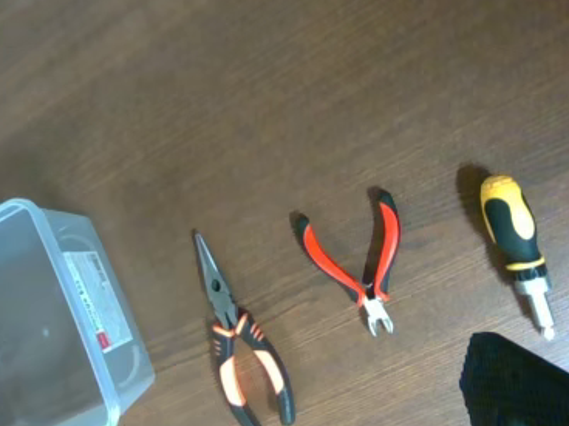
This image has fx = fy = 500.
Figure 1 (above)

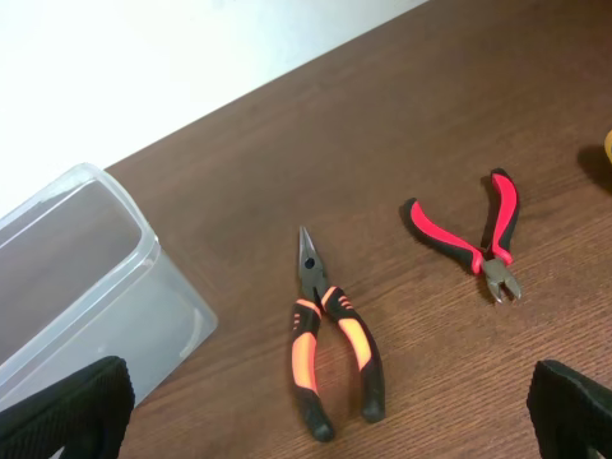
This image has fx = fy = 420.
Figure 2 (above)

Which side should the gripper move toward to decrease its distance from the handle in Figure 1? right
